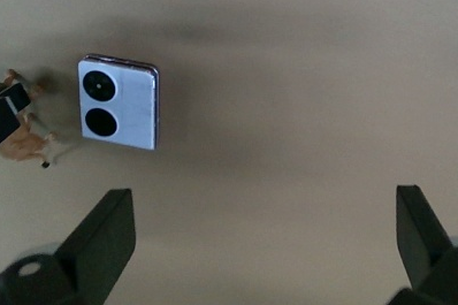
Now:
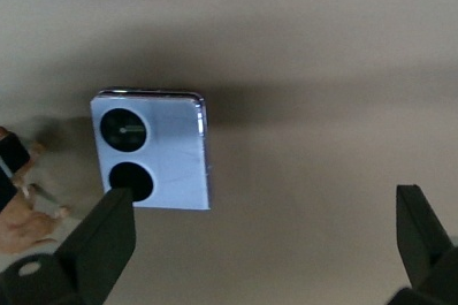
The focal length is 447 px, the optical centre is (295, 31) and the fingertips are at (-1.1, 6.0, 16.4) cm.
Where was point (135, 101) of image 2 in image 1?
[109, 67]
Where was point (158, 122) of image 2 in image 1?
[124, 84]
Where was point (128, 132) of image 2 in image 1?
[102, 88]
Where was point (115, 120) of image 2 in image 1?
[94, 78]
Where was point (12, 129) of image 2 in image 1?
[20, 72]
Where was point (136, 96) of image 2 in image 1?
[110, 63]
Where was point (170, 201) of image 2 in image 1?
[127, 140]
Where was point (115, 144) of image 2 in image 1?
[92, 94]
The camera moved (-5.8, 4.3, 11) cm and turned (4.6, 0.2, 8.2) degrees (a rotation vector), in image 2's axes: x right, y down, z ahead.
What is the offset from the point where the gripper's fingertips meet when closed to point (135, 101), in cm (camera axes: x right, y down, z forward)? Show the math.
Match in image 1: (109, 67)
Lens distortion: small
With the camera's turn undone = (109, 67) rotated by (-4.6, -0.2, -8.2) degrees = (115, 130)
Parallax in y = 130 - 101 = 29 px
Pixels from centre = 130 - 31 = 99 px
Depth = (focal length * move down - pixels from centre * move ahead) / parallax = (447 * 4.3 - 99 * 11) / 29 = (1922.1 - 1089) / 29 = 833.1 / 29 = 28.7 cm
Right of the camera = (x - centre x) * depth / focal length = (135 - 295) * 28.7 / 447 = -10.3 cm
Down from the camera = (y - centre y) * depth / focal length = (101 - 31) * 28.7 / 447 = 4.5 cm
Offset = (right, down, depth) - fingertips = (-10.3, 4.5, 28.7) - (-1.1, 6.0, 16.4) = (-9.2, -1.5, 12.3) cm
Is that point where the fingertips would close? no
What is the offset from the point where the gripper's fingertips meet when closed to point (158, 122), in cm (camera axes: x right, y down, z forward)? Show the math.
Match in image 1: (124, 84)
Lens distortion: small, but the point shifts too little to triangulate reliably
Depth ~ 28.5 cm
Right of the camera = (x - centre x) * depth / focal length = (158 - 295) * 28.5 / 447 = -8.7 cm
Down from the camera = (y - centre y) * depth / focal length = (122 - 31) * 28.5 / 447 = 5.8 cm
Offset = (right, down, depth) - fingertips = (-8.7, 5.8, 28.5) - (-1.1, 6.0, 16.4) = (-7.6, -0.2, 12.1) cm
Is that point where the fingertips would close? no
